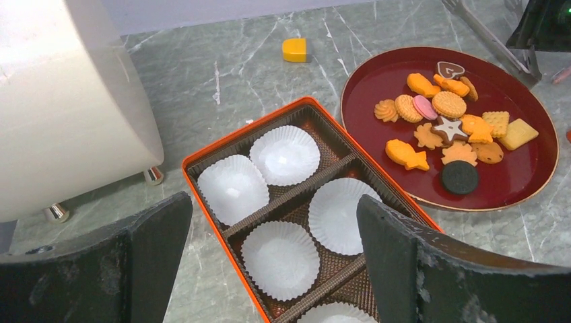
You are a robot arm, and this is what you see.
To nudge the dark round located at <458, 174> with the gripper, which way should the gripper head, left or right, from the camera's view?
right
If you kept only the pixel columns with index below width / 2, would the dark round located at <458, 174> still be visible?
no
